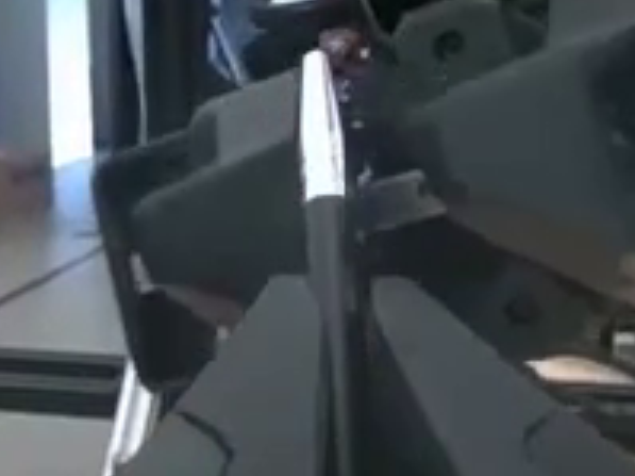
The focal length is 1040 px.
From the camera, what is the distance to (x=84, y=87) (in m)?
5.560

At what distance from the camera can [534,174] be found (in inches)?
5.36

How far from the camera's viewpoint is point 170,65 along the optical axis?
0.636 meters

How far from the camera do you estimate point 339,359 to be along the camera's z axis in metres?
0.094

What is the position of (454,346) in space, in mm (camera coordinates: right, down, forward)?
(11, 9, 89)

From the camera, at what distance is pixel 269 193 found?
165mm

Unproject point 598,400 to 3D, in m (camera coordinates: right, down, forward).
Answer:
(0.172, 0.099, 0.667)

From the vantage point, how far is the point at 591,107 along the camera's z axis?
0.154m

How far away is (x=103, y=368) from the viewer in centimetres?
72.6

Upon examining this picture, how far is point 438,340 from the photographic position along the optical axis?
3.57 inches

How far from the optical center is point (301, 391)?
0.260 ft

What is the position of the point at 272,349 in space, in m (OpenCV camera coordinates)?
(-0.004, 0.009, 0.087)
